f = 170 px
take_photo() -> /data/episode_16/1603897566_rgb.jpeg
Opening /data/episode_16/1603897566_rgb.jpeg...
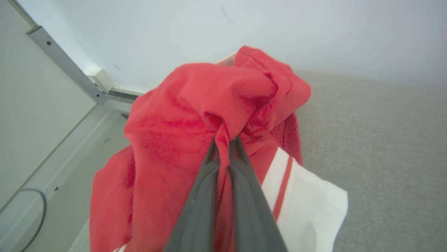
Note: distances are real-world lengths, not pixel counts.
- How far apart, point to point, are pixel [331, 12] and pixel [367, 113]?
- About 8.9 inches
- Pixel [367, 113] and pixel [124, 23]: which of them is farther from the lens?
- Pixel [124, 23]
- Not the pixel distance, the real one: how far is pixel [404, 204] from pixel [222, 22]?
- About 16.2 inches
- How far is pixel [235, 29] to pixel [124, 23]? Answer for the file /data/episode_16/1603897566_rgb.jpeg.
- About 11.9 inches
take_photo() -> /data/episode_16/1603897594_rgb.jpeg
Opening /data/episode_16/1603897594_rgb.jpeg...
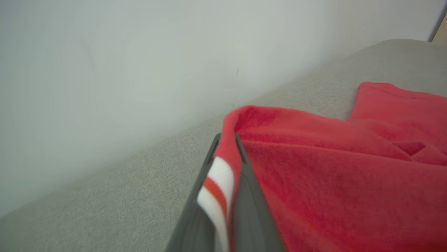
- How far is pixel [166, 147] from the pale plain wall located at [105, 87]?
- About 7.7 inches
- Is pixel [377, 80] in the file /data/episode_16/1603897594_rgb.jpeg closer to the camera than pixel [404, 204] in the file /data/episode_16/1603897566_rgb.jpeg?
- No
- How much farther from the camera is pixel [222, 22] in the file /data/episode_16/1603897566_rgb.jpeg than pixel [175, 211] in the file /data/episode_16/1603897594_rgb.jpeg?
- 7.9 inches
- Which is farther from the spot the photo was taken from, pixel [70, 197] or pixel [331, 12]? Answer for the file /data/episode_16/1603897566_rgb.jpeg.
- Pixel [70, 197]
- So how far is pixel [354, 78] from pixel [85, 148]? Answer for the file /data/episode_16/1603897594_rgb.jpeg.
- About 22.2 inches
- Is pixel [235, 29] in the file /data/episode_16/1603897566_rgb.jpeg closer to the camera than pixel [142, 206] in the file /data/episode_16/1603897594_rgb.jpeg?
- No
